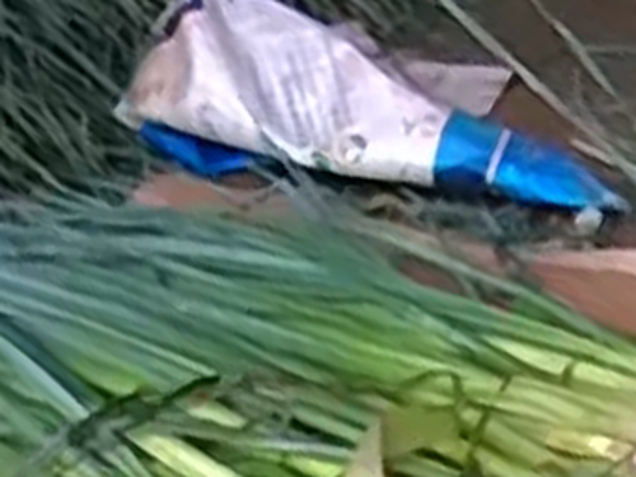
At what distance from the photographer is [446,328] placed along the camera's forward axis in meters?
0.733

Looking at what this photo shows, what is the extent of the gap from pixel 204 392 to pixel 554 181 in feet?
3.132

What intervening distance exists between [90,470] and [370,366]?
0.145 metres

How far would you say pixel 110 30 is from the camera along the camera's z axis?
5.777 feet

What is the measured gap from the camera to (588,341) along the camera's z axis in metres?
0.714

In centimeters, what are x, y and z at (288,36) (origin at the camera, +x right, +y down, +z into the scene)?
(-3.4, -23.3, 170.8)

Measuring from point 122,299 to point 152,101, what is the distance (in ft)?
3.233

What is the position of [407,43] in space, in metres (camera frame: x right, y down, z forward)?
(0.128, -0.278, 2.123)

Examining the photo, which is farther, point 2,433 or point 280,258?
point 280,258

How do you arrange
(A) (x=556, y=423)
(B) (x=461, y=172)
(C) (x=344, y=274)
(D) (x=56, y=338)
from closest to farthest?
1. (A) (x=556, y=423)
2. (D) (x=56, y=338)
3. (C) (x=344, y=274)
4. (B) (x=461, y=172)

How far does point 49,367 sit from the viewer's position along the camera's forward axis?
70.5 cm

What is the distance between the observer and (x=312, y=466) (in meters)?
0.617

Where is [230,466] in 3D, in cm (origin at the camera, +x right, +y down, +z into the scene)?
(-3.6, 9.5, 61.9)

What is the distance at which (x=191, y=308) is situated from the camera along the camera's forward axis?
768mm

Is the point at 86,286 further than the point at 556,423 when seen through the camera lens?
Yes

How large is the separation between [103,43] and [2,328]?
3.498ft

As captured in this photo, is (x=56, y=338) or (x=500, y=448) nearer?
(x=500, y=448)

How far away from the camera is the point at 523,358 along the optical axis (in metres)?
0.707

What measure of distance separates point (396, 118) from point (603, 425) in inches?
41.20

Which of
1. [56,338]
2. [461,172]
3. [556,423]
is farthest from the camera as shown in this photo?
[461,172]

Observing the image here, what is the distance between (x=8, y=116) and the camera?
5.502 feet

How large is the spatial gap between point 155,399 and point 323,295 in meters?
0.143

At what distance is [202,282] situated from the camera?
2.639 ft
